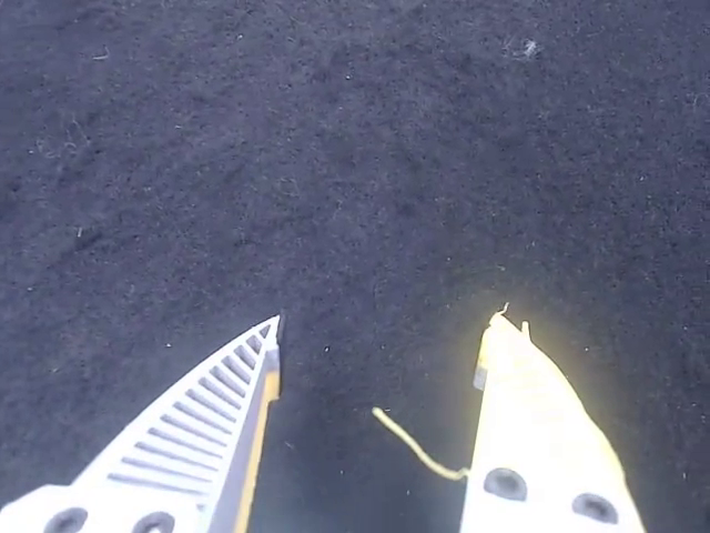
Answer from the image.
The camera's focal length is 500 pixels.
### How far does point (130, 470) lie from the point of view of this shot? (Unit: m)
0.082 metres

### How far does point (407, 300) lie from the point of view of this shot? (Unit: m)
0.173 metres

### How far does point (672, 201) lie from the point of view of this shot? (Unit: m)
0.214 metres

### How far does point (395, 409) lie from the point of view of this shot? (Unit: m)
0.159 metres

### How far does point (609, 320) lie from the point of view of this shot? (Unit: m)
0.187 metres

### How far does point (284, 308) lie from the point of view of this shot? (Unit: m)
0.164 metres

### Report the point-to-point distance between point (48, 46) and point (407, 300). (Unit: m)
0.155 metres

### So how far away from us is point (48, 46) in this picture? (Unit: m)
0.179 metres

